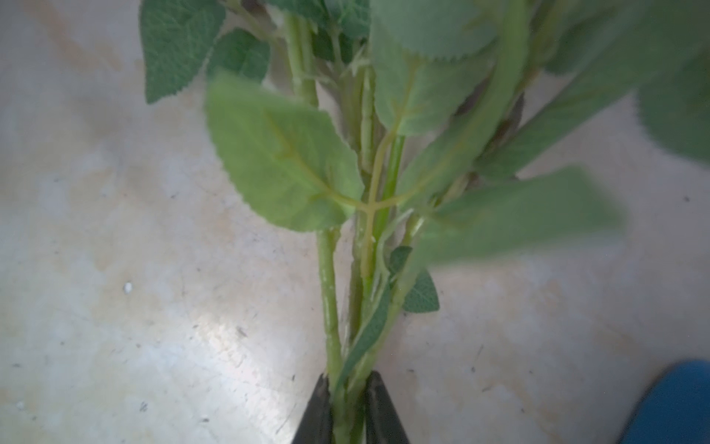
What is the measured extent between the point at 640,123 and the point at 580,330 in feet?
0.242

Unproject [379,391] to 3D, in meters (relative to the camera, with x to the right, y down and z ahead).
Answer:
(0.009, 0.049, 0.080)

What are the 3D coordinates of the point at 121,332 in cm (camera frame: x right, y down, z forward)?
(-9.2, 3.8, 9.9)

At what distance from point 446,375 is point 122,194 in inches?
5.58

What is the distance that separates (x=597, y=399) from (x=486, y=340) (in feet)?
0.146

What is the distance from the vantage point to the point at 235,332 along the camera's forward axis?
0.097 m

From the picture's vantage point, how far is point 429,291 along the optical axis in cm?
9.3

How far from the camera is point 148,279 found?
9.9 cm

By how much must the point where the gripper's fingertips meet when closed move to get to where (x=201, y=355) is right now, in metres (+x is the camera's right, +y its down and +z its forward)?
(-0.060, -0.004, 0.003)

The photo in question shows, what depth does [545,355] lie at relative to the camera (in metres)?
0.092

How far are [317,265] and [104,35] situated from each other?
0.392ft

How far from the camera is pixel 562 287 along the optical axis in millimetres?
92

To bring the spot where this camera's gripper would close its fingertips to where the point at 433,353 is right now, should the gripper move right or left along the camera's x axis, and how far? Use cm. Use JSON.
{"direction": "right", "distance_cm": 3.0}

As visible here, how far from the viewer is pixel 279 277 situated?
0.315 feet

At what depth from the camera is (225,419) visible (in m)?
0.097

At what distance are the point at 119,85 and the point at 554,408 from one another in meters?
0.203

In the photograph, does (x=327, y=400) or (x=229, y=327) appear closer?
(x=327, y=400)

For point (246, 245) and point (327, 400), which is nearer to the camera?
point (327, 400)

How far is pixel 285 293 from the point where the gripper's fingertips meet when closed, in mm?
38

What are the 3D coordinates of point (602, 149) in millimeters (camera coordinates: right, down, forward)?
(92, -27, 91)

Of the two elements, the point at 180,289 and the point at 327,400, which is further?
the point at 180,289

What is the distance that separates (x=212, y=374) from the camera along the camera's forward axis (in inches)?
3.84

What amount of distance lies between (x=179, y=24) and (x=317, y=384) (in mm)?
119

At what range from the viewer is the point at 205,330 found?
3.85 inches
